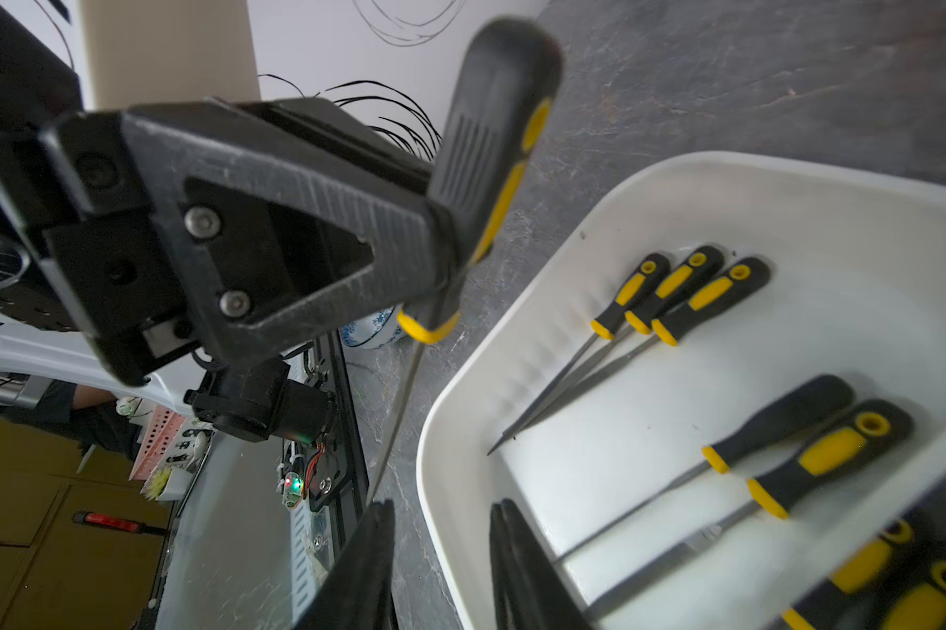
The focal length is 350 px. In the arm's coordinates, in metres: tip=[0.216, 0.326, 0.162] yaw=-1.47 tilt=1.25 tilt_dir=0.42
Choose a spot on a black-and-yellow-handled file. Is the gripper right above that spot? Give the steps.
Black-and-yellow-handled file: at (836, 445)
Where the gripper would land: (640, 563)
Error right in the image ≈ 0.092 m
Error up in the image ≈ 0.032 m
Image right, in the arm's axes = (cos(yaw), sin(yaw)) = (cos(-1.47), sin(-1.47)) = (0.101, -0.995)
Image up, in the arm's axes = (-sin(yaw), cos(yaw)) = (0.995, 0.101)
Move = error right × image right + error up × image up = 0.092 × (0.101, -0.995) + 0.032 × (0.995, 0.101) = (0.041, -0.088) m
Target = tip + move = (0.216, 0.326) + (0.041, -0.088) = (0.257, 0.238) m
Distance to move = √(0.041² + (-0.088)²) = 0.097 m
Lined up (within 0.02 m)? 0.097 ≥ 0.02, so no
